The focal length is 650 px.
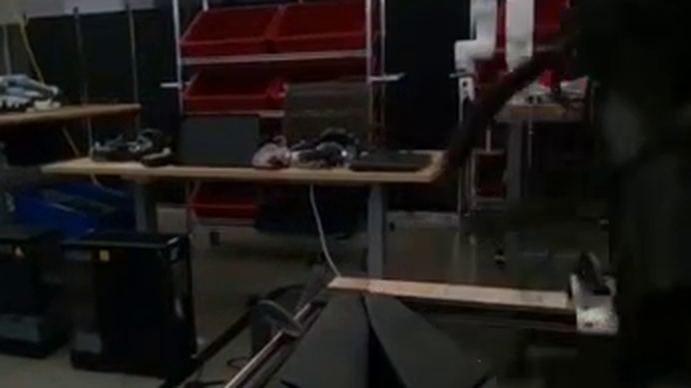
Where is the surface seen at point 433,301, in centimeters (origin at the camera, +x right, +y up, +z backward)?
(10.5, -13.0, -79.5)

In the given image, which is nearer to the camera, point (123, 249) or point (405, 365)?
point (405, 365)

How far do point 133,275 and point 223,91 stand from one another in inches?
63.10

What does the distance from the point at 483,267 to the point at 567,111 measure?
115.0 cm

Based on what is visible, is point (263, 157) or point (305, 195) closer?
point (263, 157)

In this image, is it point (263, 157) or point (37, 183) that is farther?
point (37, 183)

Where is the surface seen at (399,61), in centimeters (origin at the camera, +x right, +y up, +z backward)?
(29.6, 75.2, -373.3)

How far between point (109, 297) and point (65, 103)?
71.50 inches

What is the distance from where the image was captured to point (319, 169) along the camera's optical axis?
260.4 cm

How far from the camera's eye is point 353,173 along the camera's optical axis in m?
2.475

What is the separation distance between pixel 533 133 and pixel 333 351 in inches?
122.47

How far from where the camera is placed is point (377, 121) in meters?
3.401

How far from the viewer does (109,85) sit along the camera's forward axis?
457.7 cm

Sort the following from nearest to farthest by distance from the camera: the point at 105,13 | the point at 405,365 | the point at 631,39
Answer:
the point at 405,365
the point at 631,39
the point at 105,13

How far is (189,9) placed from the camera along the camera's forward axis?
13.105 ft

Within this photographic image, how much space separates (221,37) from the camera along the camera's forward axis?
376.2 centimetres

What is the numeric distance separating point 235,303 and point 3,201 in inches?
54.16

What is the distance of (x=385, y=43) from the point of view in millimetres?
3739

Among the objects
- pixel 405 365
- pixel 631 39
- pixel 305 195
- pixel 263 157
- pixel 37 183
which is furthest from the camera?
pixel 37 183

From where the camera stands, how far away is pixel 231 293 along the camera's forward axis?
3271 millimetres

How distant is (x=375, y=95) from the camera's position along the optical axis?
11.362 feet

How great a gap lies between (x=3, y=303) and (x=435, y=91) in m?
2.466

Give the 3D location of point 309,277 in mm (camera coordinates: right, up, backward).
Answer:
(-202, -450, -3494)
